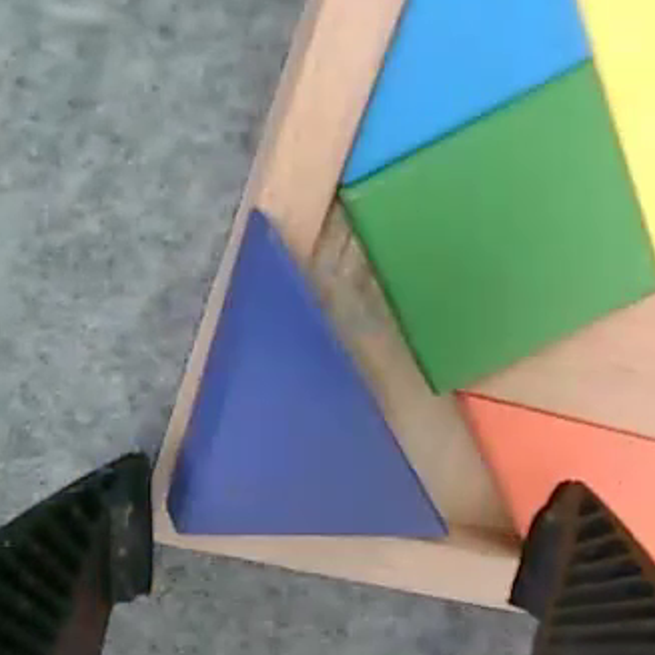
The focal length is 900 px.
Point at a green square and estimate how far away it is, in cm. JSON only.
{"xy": [503, 219], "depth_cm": 12.3}
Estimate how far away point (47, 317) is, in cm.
13.4
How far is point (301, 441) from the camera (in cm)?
13.1
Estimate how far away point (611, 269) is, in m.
0.129
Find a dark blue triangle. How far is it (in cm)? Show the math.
Location: (293, 421)
Endpoints: (171, 471), (357, 369)
Size in the image = sqrt((357 - 171)^2 + (471 - 369)^2) = 212 px
True size ≈ 3.3 cm
Depth = focal length * true size / size in the image = 900 * 3.3 / 212 = 14.0 cm
